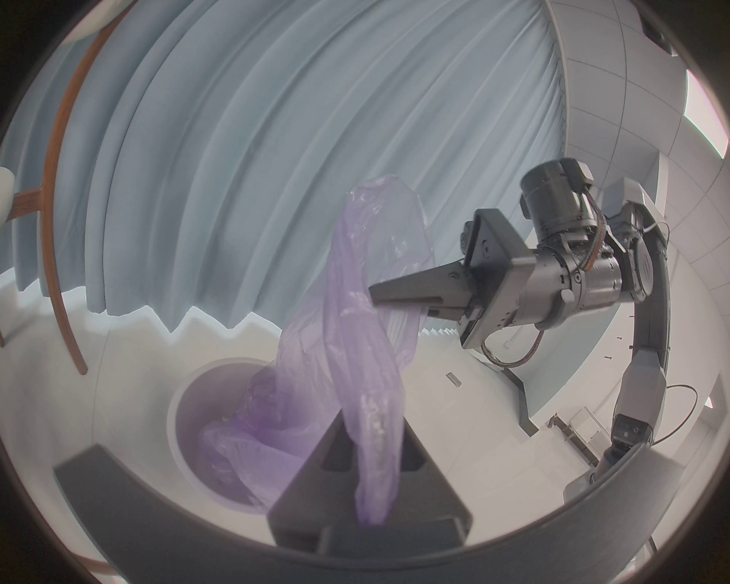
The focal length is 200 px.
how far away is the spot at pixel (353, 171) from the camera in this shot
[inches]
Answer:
~19.6 in.
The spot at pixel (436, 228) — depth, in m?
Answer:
~0.893 m.
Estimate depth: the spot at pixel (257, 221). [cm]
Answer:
~43.8 cm.
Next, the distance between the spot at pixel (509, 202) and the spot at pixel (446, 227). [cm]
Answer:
~74.0 cm.
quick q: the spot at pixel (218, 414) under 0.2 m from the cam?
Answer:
No.
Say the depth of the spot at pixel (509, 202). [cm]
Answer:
~114.9 cm.
